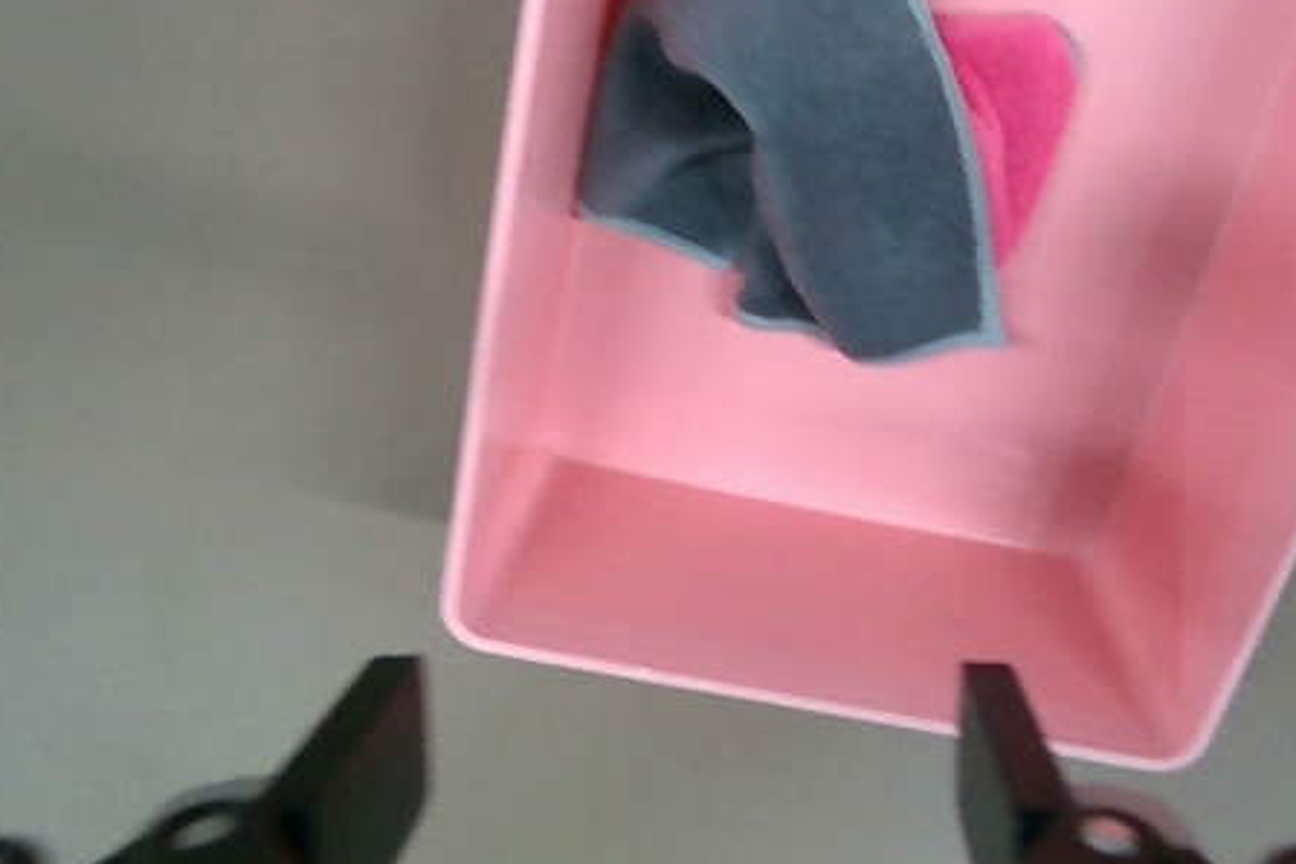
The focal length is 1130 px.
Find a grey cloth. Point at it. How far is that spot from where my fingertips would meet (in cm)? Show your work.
Where the fingertips would meet: pixel (701, 705), depth: about 16.4 cm
Grey cloth: pixel (778, 131), depth: about 32.6 cm
Ahead = object depth - fingertip depth = 32.6 - 16.4 = 16.2 cm
Right of the fingertips: about 1.2 cm
Down from the fingertips: about -10.8 cm
Straight-line distance = sqrt(ahead^2 + right^2 + down^2) = sqrt(16.2^2 + 1.2^2 + (-10.8)^2) = 19.5 cm
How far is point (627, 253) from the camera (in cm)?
39.8
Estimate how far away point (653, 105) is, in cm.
35.5
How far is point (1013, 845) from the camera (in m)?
0.118
